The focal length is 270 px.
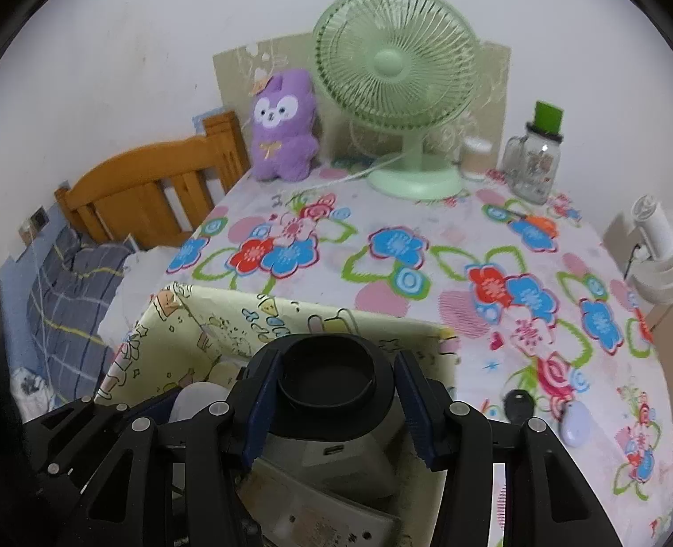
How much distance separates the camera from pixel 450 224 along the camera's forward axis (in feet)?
1.16

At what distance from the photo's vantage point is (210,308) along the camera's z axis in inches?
6.72

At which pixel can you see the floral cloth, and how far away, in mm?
(429, 289), 274 mm

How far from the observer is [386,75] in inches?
9.87

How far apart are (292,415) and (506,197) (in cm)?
48.3

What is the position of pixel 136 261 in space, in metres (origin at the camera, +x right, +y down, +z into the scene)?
(-0.459, -0.034, 0.503)

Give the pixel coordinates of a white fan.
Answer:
(664, 258)

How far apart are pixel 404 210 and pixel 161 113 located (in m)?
0.63

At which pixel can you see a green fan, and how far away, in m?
(396, 67), 0.240 m

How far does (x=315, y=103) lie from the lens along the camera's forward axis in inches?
16.84

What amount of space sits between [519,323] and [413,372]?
0.21 meters

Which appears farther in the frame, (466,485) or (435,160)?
(435,160)

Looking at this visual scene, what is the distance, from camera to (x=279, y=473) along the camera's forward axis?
0.415ft

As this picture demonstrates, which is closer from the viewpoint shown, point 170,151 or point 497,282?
point 497,282

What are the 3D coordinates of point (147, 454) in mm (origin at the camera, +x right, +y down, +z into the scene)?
(-52, 48, 48)

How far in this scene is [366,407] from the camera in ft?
0.33

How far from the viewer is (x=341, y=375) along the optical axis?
11.1cm

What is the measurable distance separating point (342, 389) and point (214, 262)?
297 millimetres

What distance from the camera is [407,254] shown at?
0.31m

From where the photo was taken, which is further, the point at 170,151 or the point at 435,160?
the point at 170,151
